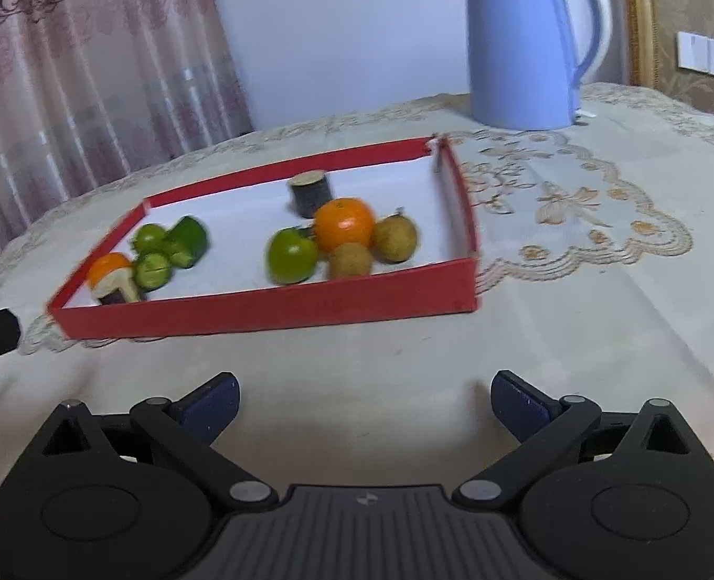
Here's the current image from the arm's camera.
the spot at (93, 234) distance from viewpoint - 42.9 centimeters
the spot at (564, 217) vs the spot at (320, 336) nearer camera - the spot at (320, 336)
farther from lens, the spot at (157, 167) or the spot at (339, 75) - the spot at (339, 75)
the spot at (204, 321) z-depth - 21.0 centimeters
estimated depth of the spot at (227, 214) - 34.7 centimeters
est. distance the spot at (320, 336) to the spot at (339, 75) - 106.3 centimeters
